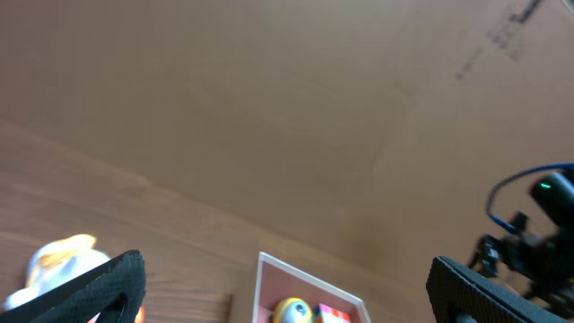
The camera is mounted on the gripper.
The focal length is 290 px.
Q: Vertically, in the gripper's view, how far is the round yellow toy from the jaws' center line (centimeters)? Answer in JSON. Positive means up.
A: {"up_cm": -30.9}
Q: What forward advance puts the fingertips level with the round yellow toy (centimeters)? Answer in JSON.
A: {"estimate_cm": 22.3}
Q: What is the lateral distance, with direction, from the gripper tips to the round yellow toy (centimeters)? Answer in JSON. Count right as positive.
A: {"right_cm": 0.8}
